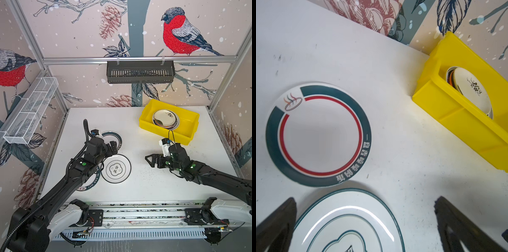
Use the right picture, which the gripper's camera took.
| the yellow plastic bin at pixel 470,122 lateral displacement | Right by 0.263 metres. |
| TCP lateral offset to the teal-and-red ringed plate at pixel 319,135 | Left by 0.080 metres. |
